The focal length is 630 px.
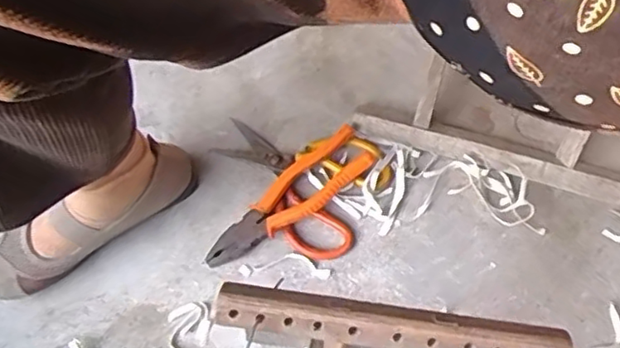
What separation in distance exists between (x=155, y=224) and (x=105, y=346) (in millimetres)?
129

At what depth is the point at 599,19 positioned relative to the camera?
0.235 metres

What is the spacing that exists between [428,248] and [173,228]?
0.265 m

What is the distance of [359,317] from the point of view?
436mm

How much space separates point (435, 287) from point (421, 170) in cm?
12.4

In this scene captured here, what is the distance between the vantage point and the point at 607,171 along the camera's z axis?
626 millimetres

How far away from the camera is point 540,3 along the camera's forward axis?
9.49 inches

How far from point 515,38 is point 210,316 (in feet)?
1.515

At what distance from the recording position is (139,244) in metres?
0.664

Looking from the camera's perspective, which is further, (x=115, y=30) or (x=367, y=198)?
(x=367, y=198)

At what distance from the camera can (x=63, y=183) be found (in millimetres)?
481

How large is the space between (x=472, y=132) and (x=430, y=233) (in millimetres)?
125

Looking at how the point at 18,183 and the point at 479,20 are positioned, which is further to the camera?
the point at 18,183

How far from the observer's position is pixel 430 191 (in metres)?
0.653

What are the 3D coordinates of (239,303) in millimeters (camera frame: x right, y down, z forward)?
(-48, 90, 437)

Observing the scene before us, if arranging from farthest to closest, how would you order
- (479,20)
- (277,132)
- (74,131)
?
(277,132) > (74,131) > (479,20)

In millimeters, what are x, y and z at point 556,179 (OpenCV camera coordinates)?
(253, 6, 635)

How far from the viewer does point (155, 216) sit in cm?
66.9

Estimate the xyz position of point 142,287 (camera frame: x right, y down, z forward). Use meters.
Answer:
(-0.170, 0.116, 0.650)

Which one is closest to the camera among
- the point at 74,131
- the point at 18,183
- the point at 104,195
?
the point at 74,131

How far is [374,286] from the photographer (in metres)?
0.632

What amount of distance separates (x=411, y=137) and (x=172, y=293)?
0.965ft

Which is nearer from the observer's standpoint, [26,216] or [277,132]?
[26,216]
